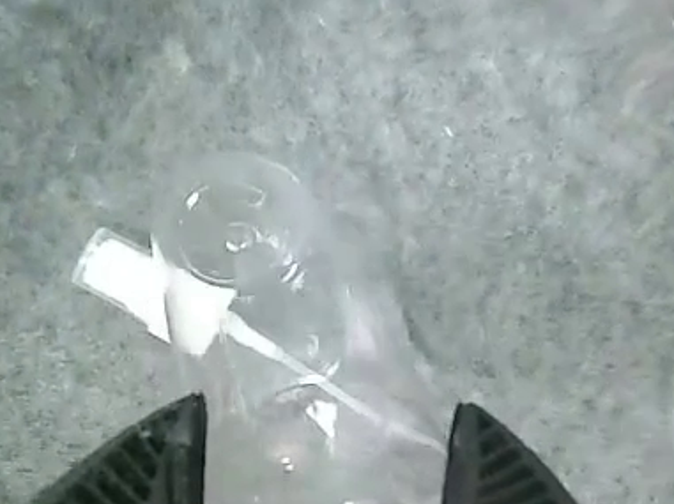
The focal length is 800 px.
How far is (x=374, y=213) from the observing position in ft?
0.74

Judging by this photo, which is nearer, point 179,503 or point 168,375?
point 179,503

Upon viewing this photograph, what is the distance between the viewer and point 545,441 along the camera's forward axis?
0.816ft

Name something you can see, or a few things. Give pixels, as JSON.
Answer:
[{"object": "clear bottle", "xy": [285, 386]}]

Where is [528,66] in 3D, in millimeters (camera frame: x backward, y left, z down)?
(-221, -51, -50)

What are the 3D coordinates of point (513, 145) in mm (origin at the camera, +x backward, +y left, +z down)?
(-225, -49, -29)

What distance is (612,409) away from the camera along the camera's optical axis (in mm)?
248

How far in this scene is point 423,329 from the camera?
236mm

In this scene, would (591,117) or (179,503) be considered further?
(591,117)

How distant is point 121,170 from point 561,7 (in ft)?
0.41

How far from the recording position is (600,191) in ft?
0.76

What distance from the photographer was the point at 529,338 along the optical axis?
239 mm

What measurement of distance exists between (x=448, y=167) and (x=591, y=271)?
5.3cm

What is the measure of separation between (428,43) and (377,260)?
60 mm

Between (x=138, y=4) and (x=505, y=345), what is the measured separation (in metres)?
0.14

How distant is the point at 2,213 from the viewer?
0.22 m

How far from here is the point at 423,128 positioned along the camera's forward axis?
8.73 inches
